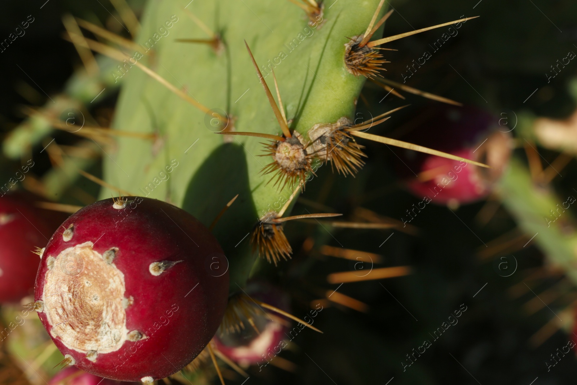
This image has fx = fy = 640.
Relative to the dry brown spine base seen at (288, 161), how far back does the red prickly pear fruit seen at (458, 142) sit? Measure in millimetres. -> 59mm more distance.
What's the z-distance of the surface at (108, 304) from the camera? Measure in millimetres. -> Maybe 145mm.
Distance of the surface at (467, 74) from the lens? Measure in millimetres. -> Depth: 263mm.
please estimate depth for the surface at (105, 221)
Measure in millimetres. -> The depth is 149mm.
How far away from the viewer does the surface at (449, 126) sit? Measure in millimetres. -> It's about 221mm away.
